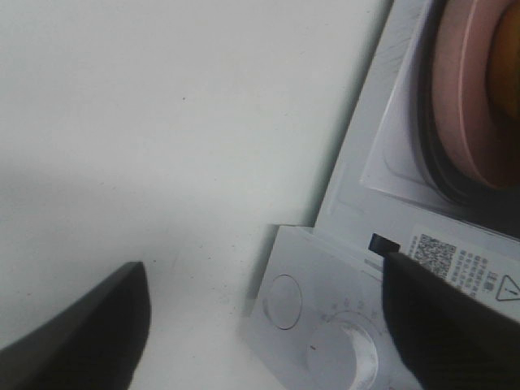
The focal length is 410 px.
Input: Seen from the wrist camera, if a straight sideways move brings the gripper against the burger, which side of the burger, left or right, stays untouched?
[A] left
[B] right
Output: B
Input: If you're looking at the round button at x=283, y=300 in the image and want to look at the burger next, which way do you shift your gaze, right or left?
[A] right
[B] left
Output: A
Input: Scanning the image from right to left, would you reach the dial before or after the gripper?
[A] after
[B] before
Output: B
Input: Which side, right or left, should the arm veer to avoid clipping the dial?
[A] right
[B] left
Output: B
